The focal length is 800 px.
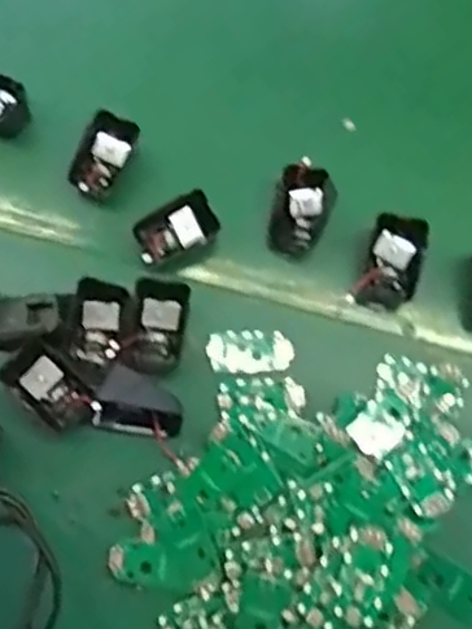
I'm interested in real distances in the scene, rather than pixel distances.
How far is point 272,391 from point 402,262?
0.495 feet

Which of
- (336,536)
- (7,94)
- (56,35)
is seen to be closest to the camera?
(336,536)

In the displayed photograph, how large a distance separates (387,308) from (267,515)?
0.639 ft

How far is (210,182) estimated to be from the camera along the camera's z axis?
3.392ft

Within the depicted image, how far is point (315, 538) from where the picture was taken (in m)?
0.606

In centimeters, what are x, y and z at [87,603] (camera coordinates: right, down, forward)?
(-10.8, 20.8, 60.0)

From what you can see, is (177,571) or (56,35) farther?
(56,35)

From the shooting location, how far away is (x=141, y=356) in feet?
2.066

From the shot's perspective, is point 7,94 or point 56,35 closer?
point 7,94

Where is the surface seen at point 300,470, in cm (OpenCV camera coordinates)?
(4.7, 11.5, 61.8)

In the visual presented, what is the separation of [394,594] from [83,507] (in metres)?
0.230

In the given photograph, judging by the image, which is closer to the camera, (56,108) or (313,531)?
(313,531)

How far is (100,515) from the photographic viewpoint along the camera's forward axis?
61.1 cm

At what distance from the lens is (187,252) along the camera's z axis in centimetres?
66.0

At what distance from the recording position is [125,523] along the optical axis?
61.4cm

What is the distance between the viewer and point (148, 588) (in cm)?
60.5

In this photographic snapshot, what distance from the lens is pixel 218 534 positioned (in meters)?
0.611

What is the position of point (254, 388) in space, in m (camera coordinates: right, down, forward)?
(0.014, 0.057, 0.637)

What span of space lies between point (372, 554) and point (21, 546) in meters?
0.245

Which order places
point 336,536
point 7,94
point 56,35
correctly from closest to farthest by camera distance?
point 336,536 < point 7,94 < point 56,35

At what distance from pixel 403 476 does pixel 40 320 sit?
0.966 feet

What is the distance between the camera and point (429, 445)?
626mm
